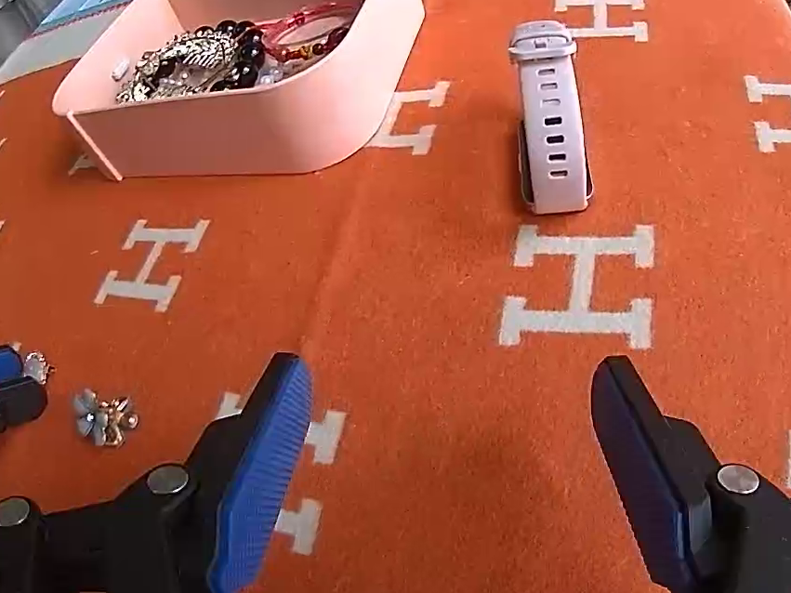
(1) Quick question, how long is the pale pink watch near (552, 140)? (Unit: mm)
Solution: ~63 mm
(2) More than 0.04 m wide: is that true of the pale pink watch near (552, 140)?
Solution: nope
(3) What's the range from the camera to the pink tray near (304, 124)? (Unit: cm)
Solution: ~21.4 cm
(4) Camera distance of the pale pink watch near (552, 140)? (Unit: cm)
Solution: ~16.1 cm
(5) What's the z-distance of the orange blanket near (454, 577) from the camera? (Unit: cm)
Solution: ~13.0 cm
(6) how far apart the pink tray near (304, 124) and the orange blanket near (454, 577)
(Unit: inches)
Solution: ~6.5 in
